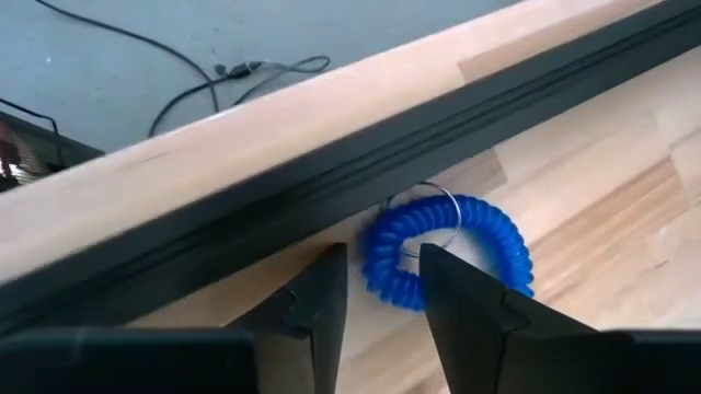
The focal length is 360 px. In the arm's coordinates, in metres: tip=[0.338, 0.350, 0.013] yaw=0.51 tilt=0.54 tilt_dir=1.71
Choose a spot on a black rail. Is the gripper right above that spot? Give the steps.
Black rail: at (329, 186)
Where the gripper would land: (386, 261)
Offset right in the picture ≈ -0.020 m
Offset up in the picture ≈ 0.020 m
Picture right, in the arm's axes = (cos(yaw), sin(yaw)) = (cos(0.51), sin(0.51)) = (0.873, 0.488)
Picture up, in the arm's axes = (-sin(yaw), cos(yaw)) = (-0.488, 0.873)
Move = offset right · picture right + offset up · picture up = -0.020 · (0.873, 0.488) + 0.020 · (-0.488, 0.873) = (-0.027, 0.008) m
New position = tip + move = (0.338, 0.350) + (-0.027, 0.008) = (0.311, 0.358) m
Length of the move = √((-0.027)² + 0.008²) = 0.028 m
Lined up (within 0.02 m)? 0.028 ≥ 0.02, so no
